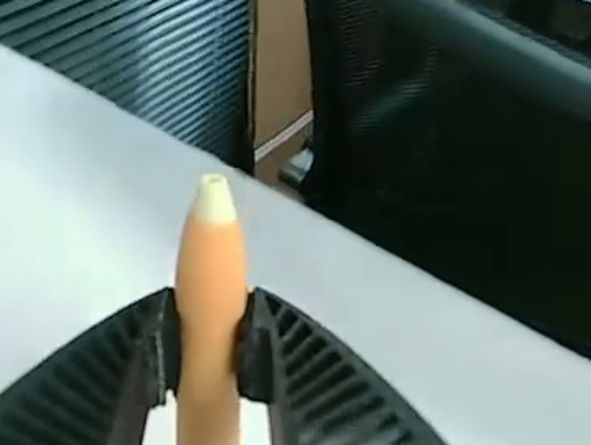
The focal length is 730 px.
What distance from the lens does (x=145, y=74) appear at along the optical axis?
46.74 inches

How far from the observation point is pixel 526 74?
16.24 inches

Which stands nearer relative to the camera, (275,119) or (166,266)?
(166,266)

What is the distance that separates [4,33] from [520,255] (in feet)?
2.243

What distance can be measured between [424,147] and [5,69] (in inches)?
14.09

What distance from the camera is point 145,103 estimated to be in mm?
1223

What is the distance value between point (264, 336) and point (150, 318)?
1.9 cm

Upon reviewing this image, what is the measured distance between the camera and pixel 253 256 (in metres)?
0.496

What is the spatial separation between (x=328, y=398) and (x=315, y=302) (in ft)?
1.227

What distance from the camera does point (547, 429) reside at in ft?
1.443

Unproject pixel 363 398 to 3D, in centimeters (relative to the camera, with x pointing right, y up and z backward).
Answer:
(0.9, -2.5, -10.5)

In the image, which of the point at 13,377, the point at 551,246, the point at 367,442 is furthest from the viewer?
the point at 551,246

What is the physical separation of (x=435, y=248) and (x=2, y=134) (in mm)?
355

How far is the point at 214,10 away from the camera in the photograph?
126.4cm

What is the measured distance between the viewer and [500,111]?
1.648 feet

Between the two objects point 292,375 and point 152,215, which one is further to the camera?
point 152,215

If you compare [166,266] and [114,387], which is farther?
[166,266]

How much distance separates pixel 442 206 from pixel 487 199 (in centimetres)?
3.9

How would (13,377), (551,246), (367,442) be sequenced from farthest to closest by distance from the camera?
(551,246) > (13,377) > (367,442)

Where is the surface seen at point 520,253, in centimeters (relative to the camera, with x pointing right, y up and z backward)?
(16.7, -2.3, -56.5)

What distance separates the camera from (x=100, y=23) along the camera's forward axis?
1.044m

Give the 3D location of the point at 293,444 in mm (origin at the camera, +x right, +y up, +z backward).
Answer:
(0, -29, -97)

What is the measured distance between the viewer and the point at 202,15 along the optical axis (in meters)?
1.241
